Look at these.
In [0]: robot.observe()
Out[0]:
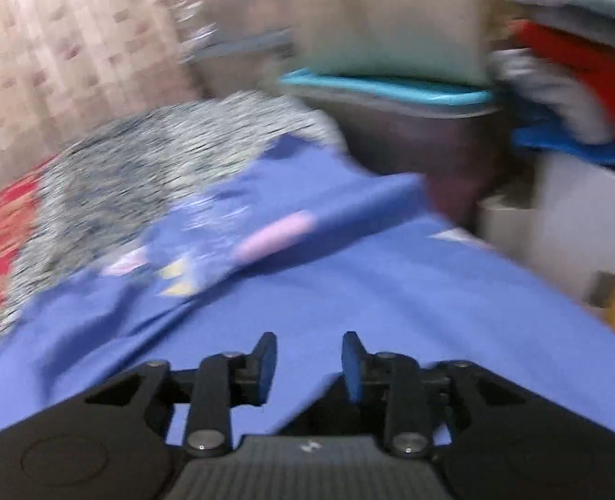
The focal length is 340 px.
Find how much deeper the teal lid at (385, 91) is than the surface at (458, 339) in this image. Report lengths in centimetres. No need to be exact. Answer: Around 6cm deeper.
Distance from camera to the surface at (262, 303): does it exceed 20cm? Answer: Yes
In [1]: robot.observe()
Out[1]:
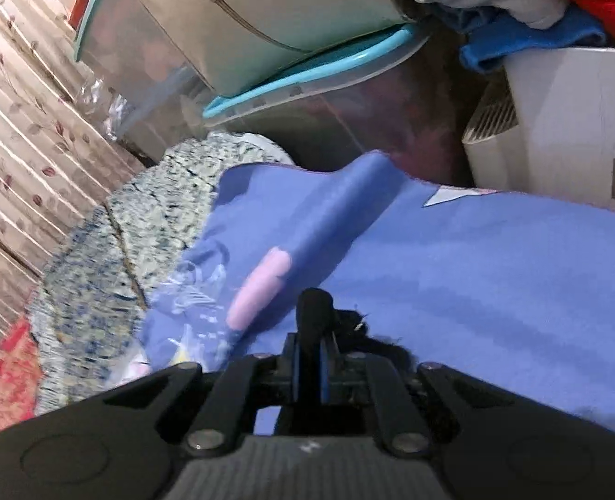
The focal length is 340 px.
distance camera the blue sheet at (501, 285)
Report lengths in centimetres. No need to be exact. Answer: About 23cm from the camera.
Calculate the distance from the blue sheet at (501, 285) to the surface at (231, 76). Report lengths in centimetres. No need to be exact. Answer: roughly 34cm
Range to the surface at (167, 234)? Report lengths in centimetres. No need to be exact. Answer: Approximately 44cm.
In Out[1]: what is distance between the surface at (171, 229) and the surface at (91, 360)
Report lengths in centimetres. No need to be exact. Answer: About 21cm, straight-line.
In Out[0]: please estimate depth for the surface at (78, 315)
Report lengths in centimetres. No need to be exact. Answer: It's about 32cm away.
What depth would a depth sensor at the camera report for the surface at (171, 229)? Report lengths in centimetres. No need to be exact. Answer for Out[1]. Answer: That's 44cm.
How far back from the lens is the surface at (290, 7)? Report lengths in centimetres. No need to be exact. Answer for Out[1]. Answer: Around 22cm.
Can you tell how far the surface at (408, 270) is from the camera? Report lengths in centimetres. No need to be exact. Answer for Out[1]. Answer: Approximately 29cm.
